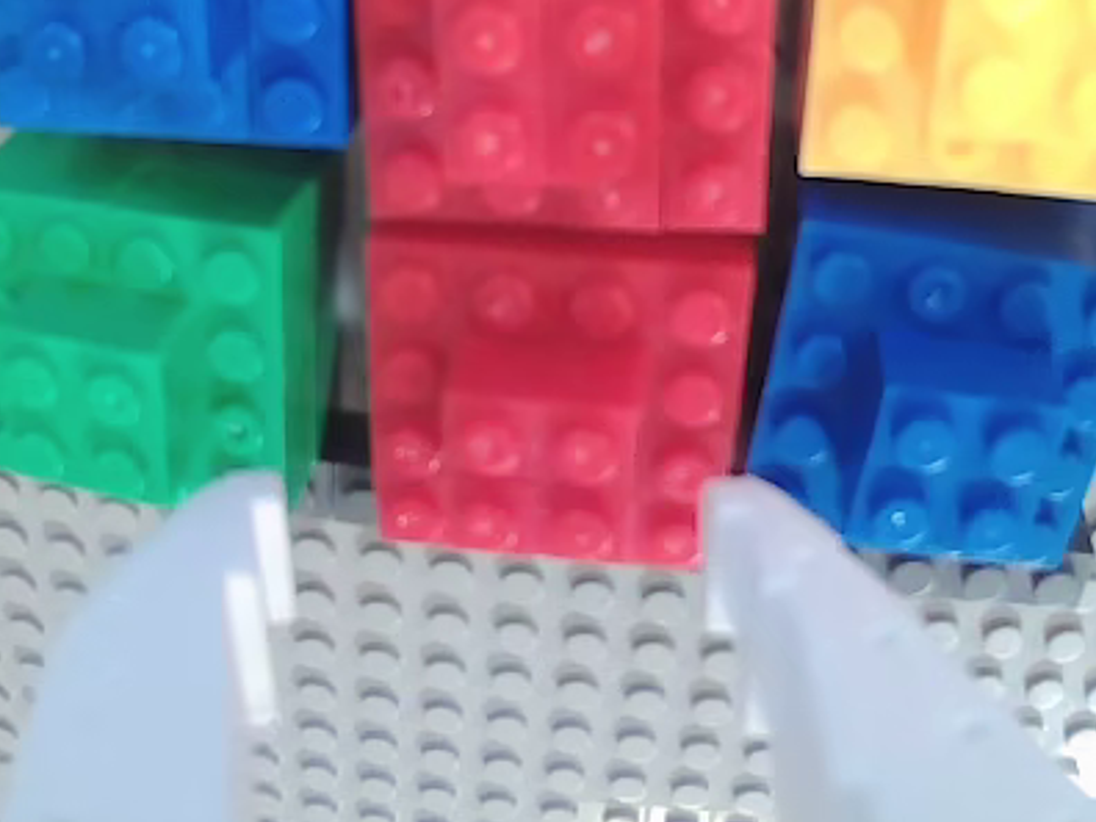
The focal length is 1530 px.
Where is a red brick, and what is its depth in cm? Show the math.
Location: (554, 388)
Edges: (371, 388), (739, 404)
Span in the image = √((739 - 371)² + (404 - 388)²) = 368 px
Real span ≈ 3.2 cm
Distance from the camera = focal length · real span / span in the image = 1530 · 3.2 / 368 = 13.3 cm
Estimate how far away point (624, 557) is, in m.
0.133
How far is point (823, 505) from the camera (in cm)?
13.4
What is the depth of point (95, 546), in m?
0.177
